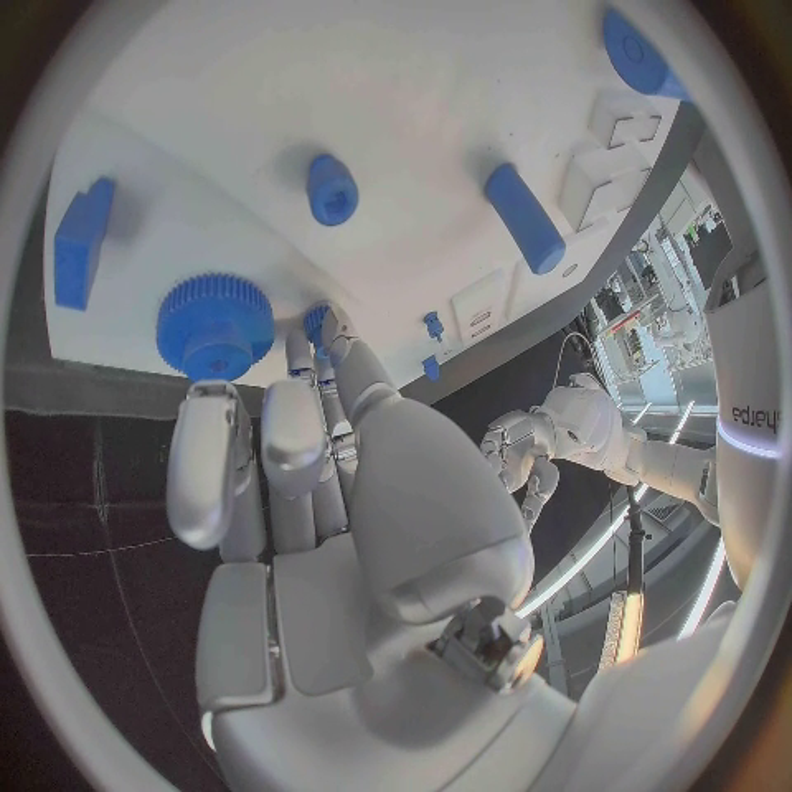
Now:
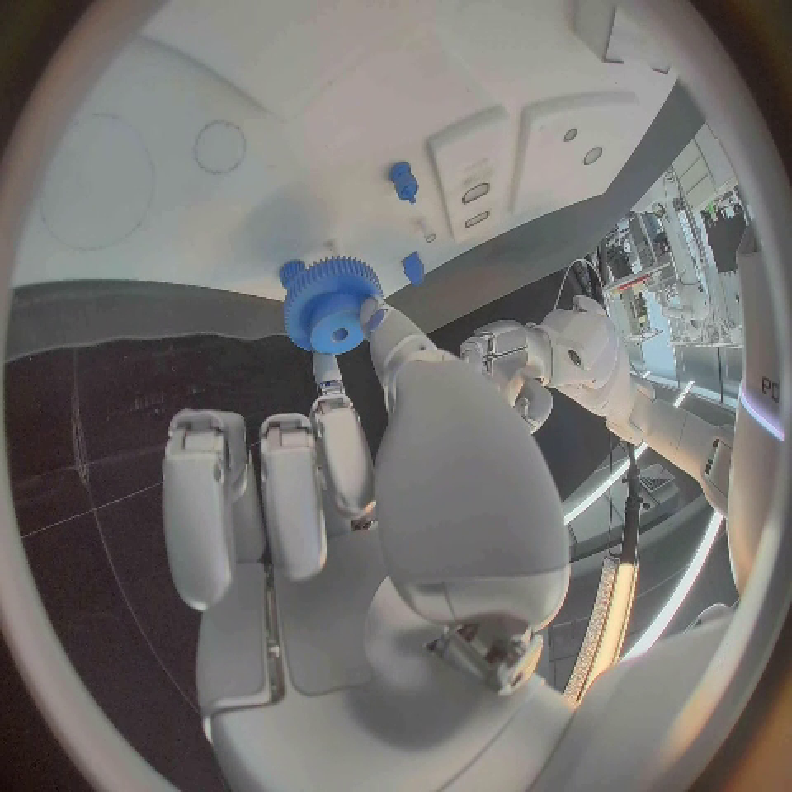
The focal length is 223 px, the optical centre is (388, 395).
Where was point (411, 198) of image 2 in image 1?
[438, 336]
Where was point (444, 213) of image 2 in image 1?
[457, 334]
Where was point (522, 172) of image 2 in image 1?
[514, 298]
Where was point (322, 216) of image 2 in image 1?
[373, 348]
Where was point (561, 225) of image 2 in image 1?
[548, 310]
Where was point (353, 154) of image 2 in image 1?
[402, 313]
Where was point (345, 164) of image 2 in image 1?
[395, 319]
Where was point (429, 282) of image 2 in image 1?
[441, 371]
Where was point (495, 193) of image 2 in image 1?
[495, 314]
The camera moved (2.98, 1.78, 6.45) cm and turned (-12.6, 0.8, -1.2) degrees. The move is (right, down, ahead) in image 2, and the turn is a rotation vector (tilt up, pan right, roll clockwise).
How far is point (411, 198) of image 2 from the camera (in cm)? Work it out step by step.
In image 1: (438, 336)
Lens distortion: too large to triangulate
Depth ~ 12.0 cm
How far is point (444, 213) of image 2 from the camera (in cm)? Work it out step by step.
In image 1: (457, 334)
Lens distortion: too large to triangulate
Depth ~ 17.3 cm
